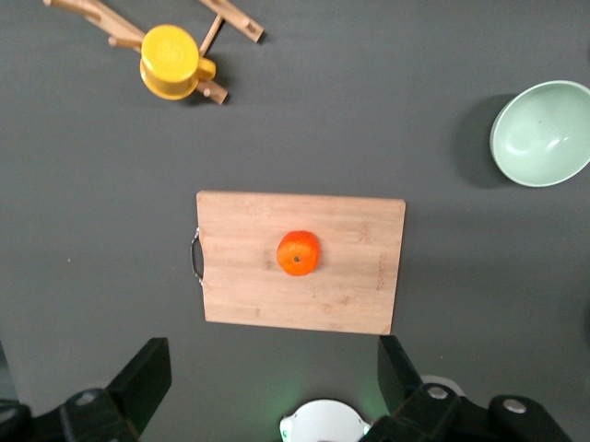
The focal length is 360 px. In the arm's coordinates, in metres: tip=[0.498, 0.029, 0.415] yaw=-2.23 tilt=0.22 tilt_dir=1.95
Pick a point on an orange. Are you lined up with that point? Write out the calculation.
Orange: at (298, 250)
Spot straight below the gripper: (320, 191)
Gap right in the image ≈ -0.030 m
Gap up in the image ≈ -0.076 m
Image right, in the arm's axes = (cos(yaw), sin(yaw)) = (cos(-2.23), sin(-2.23)) = (-0.612, -0.790)
Image up, in the arm's axes = (-sin(yaw), cos(yaw)) = (0.790, -0.612)
Move = gap right × image right + gap up × image up = -0.030 × (-0.612, -0.790) + (-0.076) × (0.790, -0.612) = (-0.042, 0.070) m
Target = tip + move = (0.498, 0.029) + (-0.042, 0.070) = (0.456, 0.099) m
Length of the move = √((-0.042)² + 0.070²) = 0.082 m
Lined up (within 0.02 m)? 0.082 ≥ 0.02, so no
